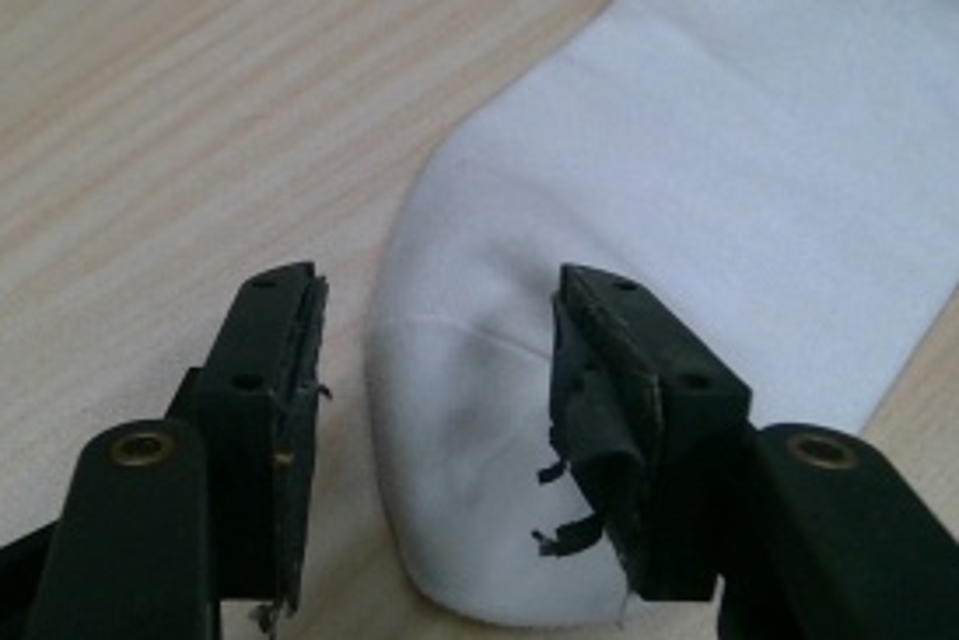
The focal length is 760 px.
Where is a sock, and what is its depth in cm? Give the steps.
Position in the image: (775, 148)
Edges: (552, 57), (874, 407)
Size in the image = sqrt((874 - 552)**2 + (407 - 57)**2) = 476 px
Physical size ~ 8.5 cm
Depth = focal length * physical size / size in the image = 760 * 8.5 / 476 = 13.6 cm
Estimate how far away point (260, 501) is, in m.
0.072
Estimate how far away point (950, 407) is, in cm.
12.3
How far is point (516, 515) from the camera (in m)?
0.097
